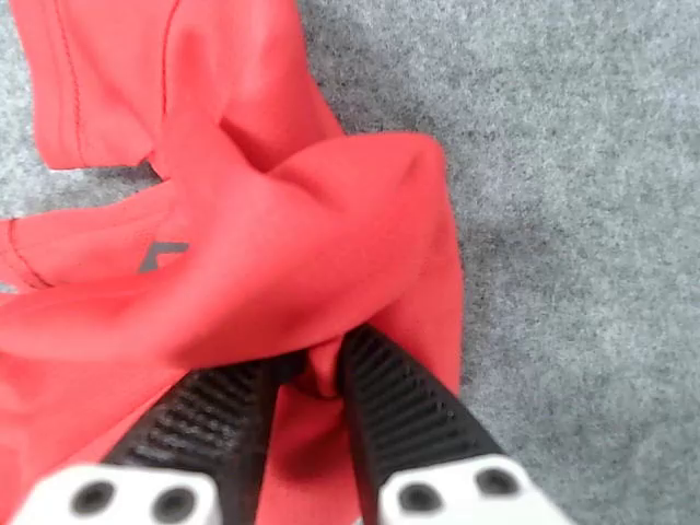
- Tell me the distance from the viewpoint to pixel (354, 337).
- Depth: 12.3 cm.
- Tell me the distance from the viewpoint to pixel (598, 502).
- Depth: 14.8 cm.
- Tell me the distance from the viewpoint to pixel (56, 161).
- Depth: 14.4 cm.
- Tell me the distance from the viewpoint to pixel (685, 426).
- Depth: 14.5 cm.
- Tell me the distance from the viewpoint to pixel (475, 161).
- Depth: 15.2 cm.
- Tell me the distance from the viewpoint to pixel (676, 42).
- Depth: 14.9 cm.
